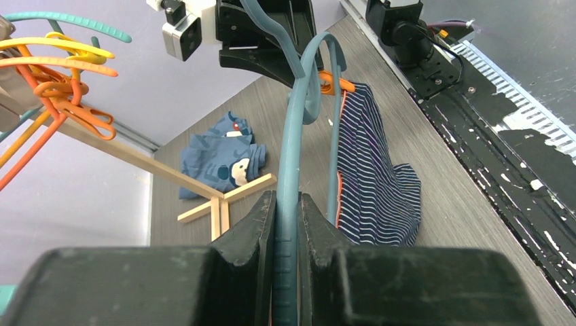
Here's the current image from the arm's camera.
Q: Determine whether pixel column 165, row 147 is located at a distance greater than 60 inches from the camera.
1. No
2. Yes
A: 1. No
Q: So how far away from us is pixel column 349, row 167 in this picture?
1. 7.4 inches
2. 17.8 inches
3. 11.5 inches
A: 3. 11.5 inches
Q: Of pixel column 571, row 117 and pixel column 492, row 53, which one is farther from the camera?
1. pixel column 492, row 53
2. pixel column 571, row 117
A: 1. pixel column 492, row 53
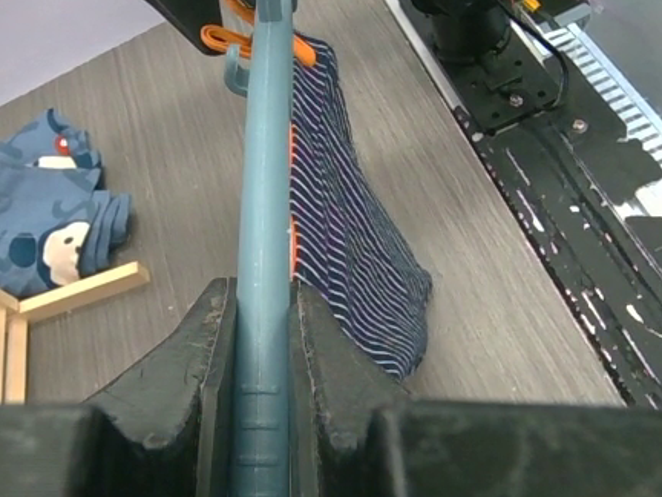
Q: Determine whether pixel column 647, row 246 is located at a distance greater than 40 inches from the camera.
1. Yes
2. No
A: 2. No
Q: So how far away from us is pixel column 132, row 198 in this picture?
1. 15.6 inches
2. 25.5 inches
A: 2. 25.5 inches
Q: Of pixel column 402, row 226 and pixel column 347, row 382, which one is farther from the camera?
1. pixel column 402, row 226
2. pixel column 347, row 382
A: 1. pixel column 402, row 226
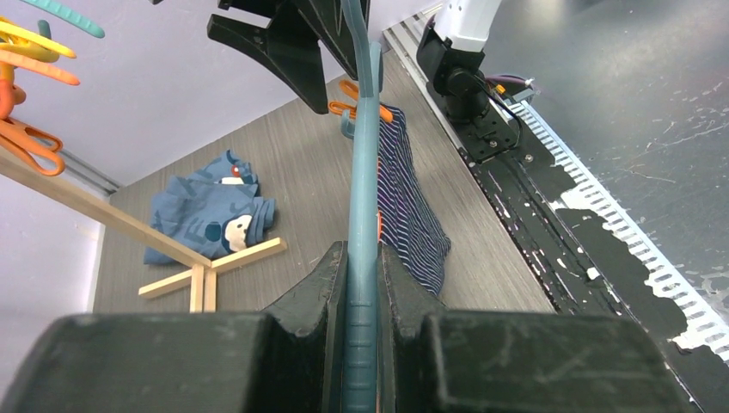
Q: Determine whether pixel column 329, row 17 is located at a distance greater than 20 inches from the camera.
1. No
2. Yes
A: 1. No
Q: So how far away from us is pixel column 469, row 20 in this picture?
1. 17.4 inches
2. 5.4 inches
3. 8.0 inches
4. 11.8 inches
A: 1. 17.4 inches
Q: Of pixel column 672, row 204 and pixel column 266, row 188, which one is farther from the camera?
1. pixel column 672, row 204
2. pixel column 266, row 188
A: 2. pixel column 266, row 188
